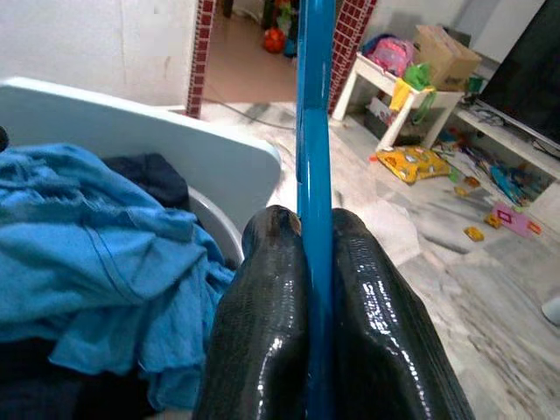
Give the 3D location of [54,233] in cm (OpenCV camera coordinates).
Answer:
(-16.0, 1.7, 25.2)

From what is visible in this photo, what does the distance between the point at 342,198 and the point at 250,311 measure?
148.8cm

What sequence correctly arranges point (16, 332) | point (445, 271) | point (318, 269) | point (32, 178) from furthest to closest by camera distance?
1. point (445, 271)
2. point (32, 178)
3. point (16, 332)
4. point (318, 269)

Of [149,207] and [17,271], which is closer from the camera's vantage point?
[17,271]

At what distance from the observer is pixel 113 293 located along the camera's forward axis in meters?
0.237

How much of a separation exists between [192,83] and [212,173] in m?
1.160

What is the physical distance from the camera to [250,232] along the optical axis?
83 millimetres

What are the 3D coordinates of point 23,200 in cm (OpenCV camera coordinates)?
(-18.9, -0.6, 26.0)

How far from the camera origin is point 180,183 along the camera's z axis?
0.442 metres

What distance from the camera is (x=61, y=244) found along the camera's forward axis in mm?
246

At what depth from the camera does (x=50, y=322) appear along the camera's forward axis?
0.232 m

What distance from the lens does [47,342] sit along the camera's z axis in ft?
0.764

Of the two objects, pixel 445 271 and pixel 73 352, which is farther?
pixel 445 271

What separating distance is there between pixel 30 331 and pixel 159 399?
0.314 feet

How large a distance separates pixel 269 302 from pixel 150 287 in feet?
0.709

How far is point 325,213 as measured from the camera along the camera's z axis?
0.272ft

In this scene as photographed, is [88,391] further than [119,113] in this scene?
No

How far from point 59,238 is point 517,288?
62.49 inches

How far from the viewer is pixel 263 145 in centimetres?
47.4

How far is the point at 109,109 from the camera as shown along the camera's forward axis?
17.30 inches

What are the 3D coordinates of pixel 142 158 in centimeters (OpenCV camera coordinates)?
(-17.0, -6.1, 43.8)

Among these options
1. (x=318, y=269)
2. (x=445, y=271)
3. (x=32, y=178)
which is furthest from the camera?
(x=445, y=271)

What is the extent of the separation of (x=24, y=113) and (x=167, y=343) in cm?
36.7
